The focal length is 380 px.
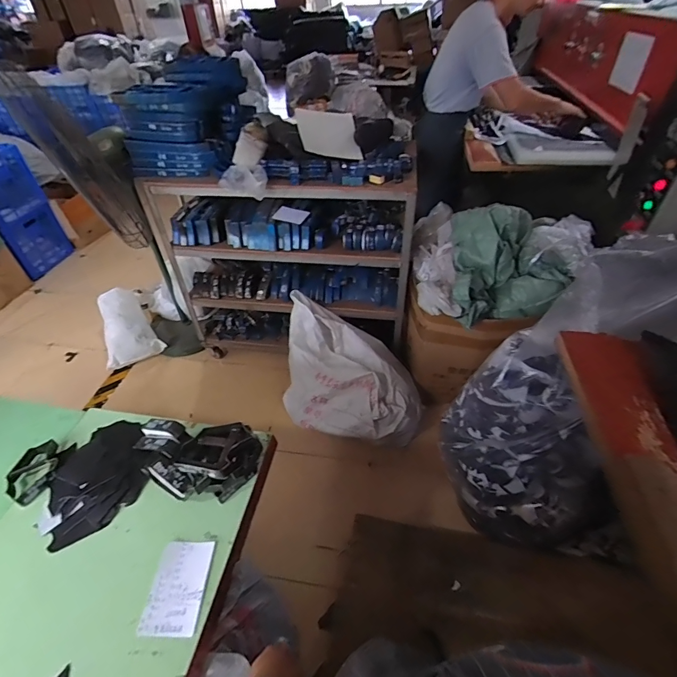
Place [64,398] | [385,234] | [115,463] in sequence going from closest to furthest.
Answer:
[115,463] < [385,234] < [64,398]

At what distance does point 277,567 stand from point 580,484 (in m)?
1.030

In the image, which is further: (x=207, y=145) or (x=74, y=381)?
(x=74, y=381)

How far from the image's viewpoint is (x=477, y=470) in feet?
3.916

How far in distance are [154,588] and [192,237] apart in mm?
1350

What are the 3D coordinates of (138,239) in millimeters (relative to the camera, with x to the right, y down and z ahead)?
(-914, -450, 1746)

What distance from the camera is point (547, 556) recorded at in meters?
1.213

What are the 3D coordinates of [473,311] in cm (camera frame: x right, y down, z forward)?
(49.6, -9.8, 140.2)

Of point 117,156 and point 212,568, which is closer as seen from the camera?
point 212,568

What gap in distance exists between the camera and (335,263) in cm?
171.6

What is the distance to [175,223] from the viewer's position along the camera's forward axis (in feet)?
5.384

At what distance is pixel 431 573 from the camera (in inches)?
49.09

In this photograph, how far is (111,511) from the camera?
83.0 cm

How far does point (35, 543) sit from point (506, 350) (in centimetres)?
118.3

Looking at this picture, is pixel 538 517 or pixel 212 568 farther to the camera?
pixel 538 517

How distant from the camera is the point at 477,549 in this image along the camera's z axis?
125.9 cm

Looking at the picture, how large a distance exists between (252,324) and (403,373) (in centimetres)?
85.6

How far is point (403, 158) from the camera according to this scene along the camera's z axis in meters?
1.479

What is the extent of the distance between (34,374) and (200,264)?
3.756 ft

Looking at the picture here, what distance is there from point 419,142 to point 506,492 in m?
1.582

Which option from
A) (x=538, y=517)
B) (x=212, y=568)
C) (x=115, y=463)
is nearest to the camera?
(x=212, y=568)

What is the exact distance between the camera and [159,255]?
200.9 cm

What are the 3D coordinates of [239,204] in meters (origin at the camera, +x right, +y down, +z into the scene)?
(-0.439, -0.595, 1.694)
